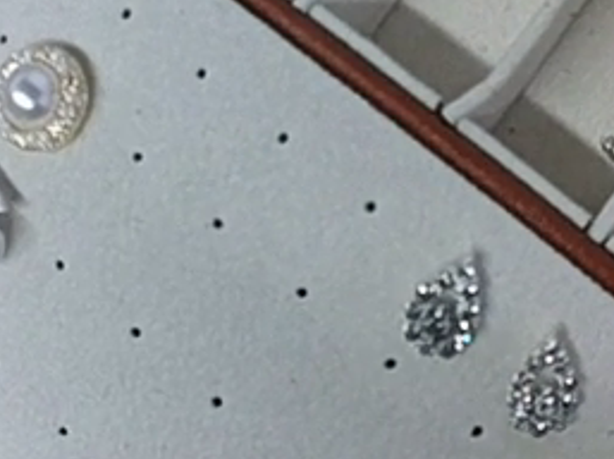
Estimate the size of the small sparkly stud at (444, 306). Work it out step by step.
Real span ~ 1.1 cm
Edge pixels: (444, 271), (444, 357)
Span in pixels = 357 - 271 = 86 px
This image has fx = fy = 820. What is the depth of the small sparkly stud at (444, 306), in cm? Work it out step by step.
Depth = focal length * real span / span in pixels = 820 * 1.1 / 86 = 10.5 cm
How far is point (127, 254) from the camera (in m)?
0.107
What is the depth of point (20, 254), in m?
0.108
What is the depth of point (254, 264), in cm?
10.5
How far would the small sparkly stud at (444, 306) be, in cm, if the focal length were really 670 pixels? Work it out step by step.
Depth = focal length * real span / span in pixels = 670 * 1.1 / 86 = 8.6 cm
